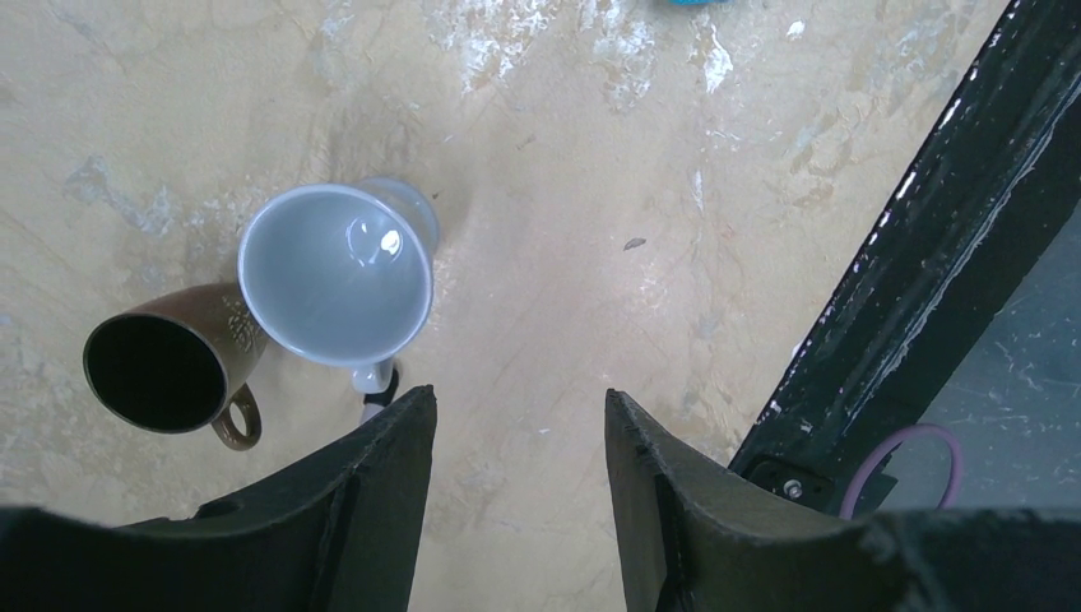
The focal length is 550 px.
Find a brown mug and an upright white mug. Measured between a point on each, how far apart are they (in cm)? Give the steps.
Brown mug: at (166, 370), depth ≈ 30.4 cm
Upright white mug: at (338, 274), depth ≈ 30.4 cm
Difference across the image ≈ 11.1 cm
Depth difference = 30.4 - 30.4 = 0.0 cm
Distance = sqrt(difference across the image^2 + depth difference^2) = sqrt(11.1^2 + 0.0^2) = 11.1 cm
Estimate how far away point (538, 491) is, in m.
0.412
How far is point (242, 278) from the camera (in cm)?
24.1
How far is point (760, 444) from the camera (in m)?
0.405
